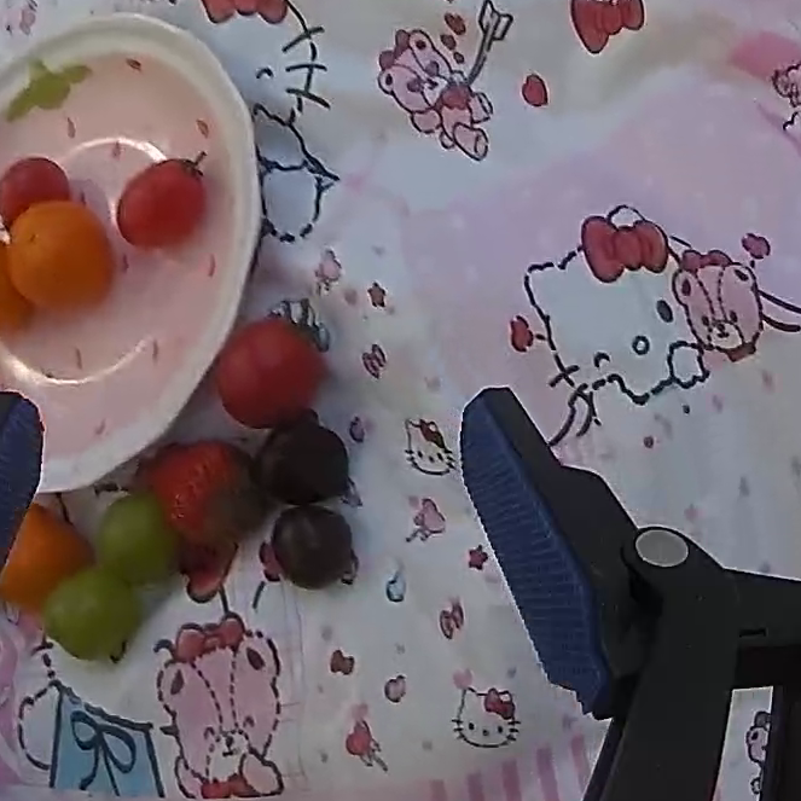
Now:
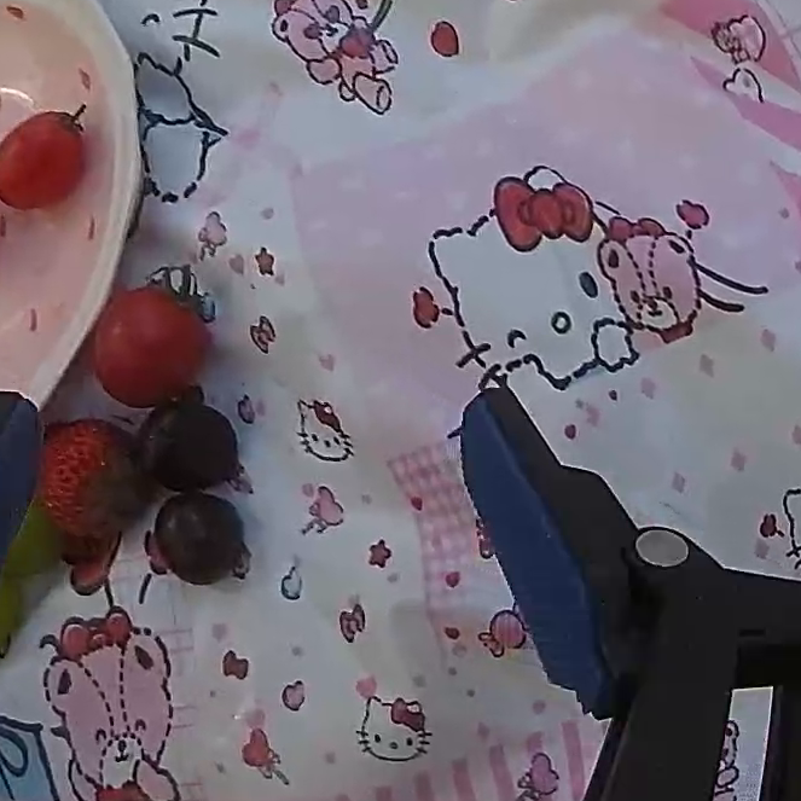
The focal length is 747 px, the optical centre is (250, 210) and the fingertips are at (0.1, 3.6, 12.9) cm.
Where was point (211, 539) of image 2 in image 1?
[322, 547]
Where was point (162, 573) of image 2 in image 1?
[275, 580]
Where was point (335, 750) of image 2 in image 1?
[432, 739]
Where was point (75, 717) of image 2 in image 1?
[185, 715]
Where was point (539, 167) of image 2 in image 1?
[621, 206]
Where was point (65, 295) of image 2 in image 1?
[187, 327]
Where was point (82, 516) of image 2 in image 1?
[204, 528]
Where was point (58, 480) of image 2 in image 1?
[182, 495]
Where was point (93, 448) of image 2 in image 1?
[216, 466]
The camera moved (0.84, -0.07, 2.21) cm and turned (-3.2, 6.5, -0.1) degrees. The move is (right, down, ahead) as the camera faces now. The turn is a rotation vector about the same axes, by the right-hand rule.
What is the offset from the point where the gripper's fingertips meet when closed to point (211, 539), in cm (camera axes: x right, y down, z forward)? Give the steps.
Match in image 1: (322, 547)
Lens distortion: too large to triangulate
Depth by eye ≈ 18.2 cm
Right of the camera ≈ -1.0 cm
Down from the camera ≈ 8.6 cm
From the fingertips = (right, down, depth) − fingertips = (-1.0, 8.6, 18.2) − (0.1, 3.6, 12.9) = (-1.1, 5.0, 5.3) cm
Between the fingers? no
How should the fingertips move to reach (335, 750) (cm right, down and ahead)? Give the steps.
Match in image 1: (432, 739)
Lens distortion: too large to triangulate
Depth by eye ≈ 14.5 cm
Right of the camera ≈ 2.0 cm
Down from the camera ≈ 13.1 cm
From the fingertips = (right, down, depth) − fingertips = (2.0, 13.1, 14.5) − (0.1, 3.6, 12.9) = (1.9, 9.5, 1.6) cm
Between the fingers? no
